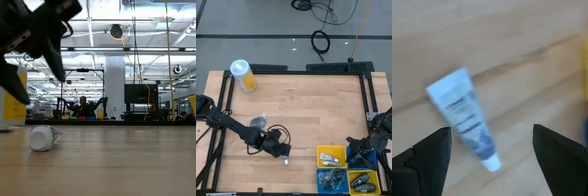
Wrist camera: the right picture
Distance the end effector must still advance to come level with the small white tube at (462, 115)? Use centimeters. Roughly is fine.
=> It's 4cm.
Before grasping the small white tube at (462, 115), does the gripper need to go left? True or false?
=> true
